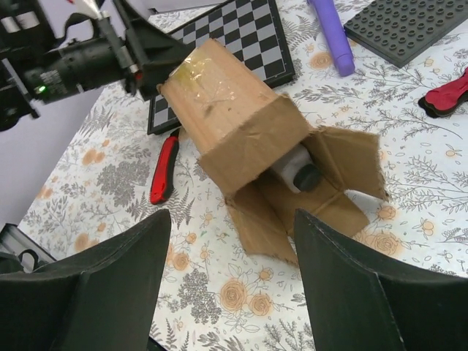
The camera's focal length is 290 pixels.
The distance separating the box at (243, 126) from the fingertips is 14cm.
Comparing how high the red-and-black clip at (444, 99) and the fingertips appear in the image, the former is higher.
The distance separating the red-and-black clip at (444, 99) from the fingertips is 36cm.
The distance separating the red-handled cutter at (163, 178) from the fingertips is 39cm.
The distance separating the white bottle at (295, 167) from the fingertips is 23cm.
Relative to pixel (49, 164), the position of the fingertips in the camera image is lower.
